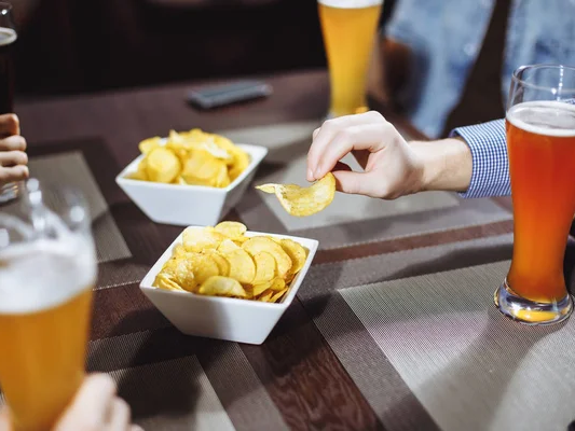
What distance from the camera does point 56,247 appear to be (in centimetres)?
59

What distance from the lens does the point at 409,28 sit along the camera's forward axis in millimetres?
2355

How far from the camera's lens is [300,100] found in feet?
5.56

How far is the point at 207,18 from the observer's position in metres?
3.76

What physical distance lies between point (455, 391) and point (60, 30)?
343 cm

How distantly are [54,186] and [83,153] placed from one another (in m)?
0.86

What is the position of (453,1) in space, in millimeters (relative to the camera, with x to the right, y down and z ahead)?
(531, -684, 2246)

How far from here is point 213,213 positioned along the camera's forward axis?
44.6 inches

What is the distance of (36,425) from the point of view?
2.09 feet

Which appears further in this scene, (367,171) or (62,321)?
(367,171)

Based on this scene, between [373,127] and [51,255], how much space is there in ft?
1.77

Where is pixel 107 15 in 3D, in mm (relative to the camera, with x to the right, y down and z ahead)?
(-958, -1064, 3757)

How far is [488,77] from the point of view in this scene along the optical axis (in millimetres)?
2223

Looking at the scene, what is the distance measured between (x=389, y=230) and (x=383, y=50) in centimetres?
103

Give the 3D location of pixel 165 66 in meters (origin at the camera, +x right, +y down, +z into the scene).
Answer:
(-0.67, -0.83, 3.90)

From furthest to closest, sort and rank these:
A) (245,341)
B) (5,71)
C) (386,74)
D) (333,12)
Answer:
(386,74) > (333,12) > (5,71) > (245,341)

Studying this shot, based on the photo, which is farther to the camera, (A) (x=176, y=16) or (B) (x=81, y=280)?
(A) (x=176, y=16)

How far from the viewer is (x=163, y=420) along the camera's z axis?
745 mm

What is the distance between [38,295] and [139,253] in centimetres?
52

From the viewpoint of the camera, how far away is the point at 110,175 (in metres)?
1.34

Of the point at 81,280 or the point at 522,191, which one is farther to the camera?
the point at 522,191

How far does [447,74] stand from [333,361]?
168 cm

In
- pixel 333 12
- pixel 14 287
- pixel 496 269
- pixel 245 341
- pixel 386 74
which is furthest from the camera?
pixel 386 74
